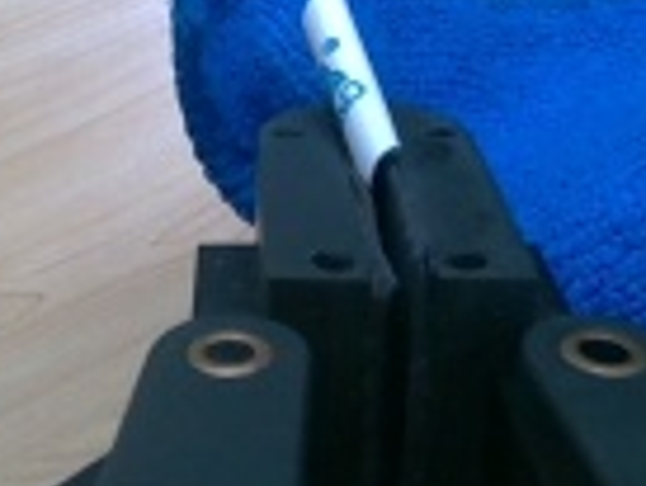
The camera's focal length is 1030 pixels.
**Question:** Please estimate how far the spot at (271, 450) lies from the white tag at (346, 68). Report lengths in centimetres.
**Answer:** Around 5.9 centimetres.

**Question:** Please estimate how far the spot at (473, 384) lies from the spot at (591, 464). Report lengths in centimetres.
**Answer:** Around 1.9 centimetres.

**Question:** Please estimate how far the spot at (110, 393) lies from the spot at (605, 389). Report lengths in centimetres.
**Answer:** Around 22.9 centimetres.

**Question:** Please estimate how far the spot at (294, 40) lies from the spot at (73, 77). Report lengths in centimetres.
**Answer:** Around 26.7 centimetres.

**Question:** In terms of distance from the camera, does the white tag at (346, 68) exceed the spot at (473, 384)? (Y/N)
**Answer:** Y

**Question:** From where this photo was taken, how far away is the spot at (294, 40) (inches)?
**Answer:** That's 5.0 inches.

